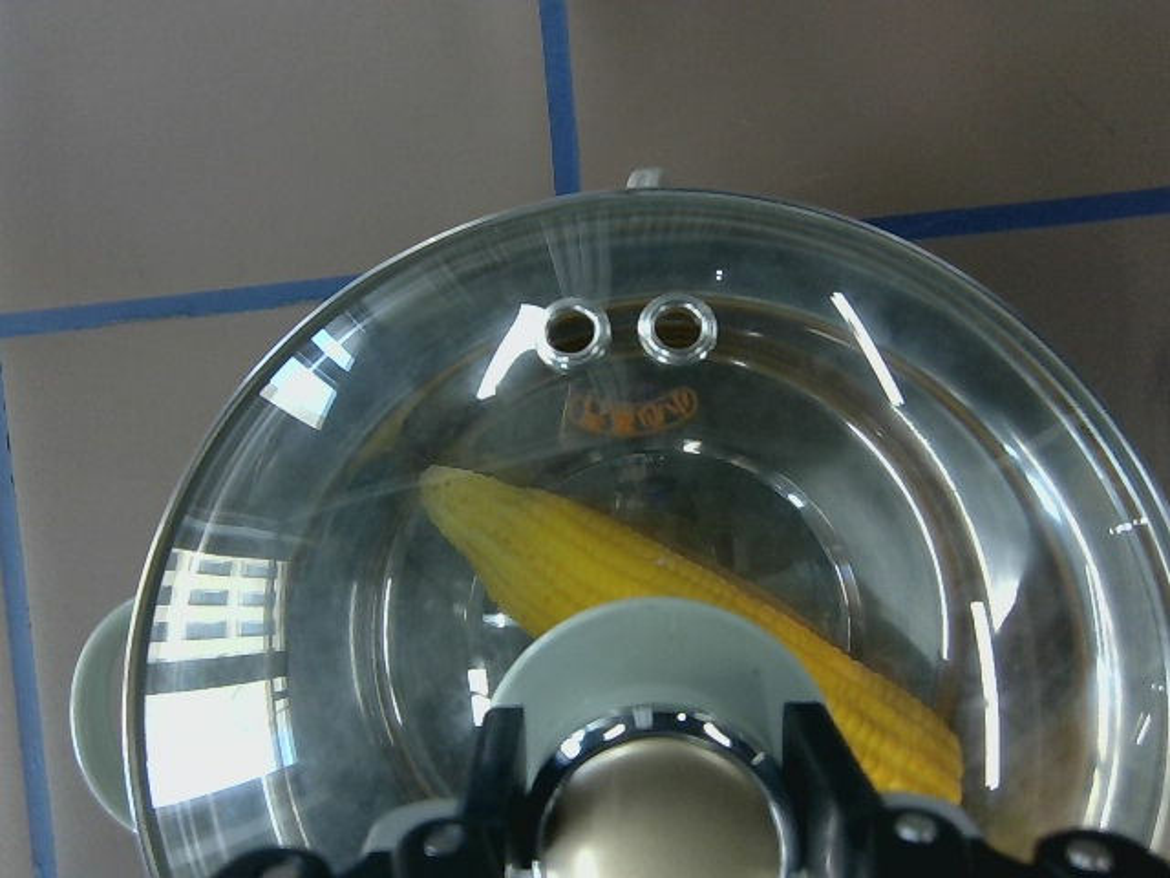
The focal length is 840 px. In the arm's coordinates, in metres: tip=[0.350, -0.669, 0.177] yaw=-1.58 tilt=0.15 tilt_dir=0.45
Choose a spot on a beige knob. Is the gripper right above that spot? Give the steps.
Beige knob: at (659, 825)
Going straight down, the gripper lands at: (653, 751)
Error right in the picture ≈ 0.001 m
Error up in the picture ≈ -0.002 m
Picture right, in the arm's axes = (cos(yaw), sin(yaw)) = (cos(-1.58), sin(-1.58)) = (-0.009, -1.000)
Picture up, in the arm's axes = (-sin(yaw), cos(yaw)) = (1.000, -0.009)
Move = error right × picture right + error up × picture up = 0.001 × (-0.009, -1.000) + (-0.002) × (1.000, -0.009) = (-0.002, -0.001) m
New position = tip + move = (0.350, -0.669) + (-0.002, -0.001) = (0.348, -0.670) m
Length of the move = √((-0.002)² + (-0.001)²) = 0.002 m
Lined up (within 0.02 m)? 0.002 < 0.02, so yes
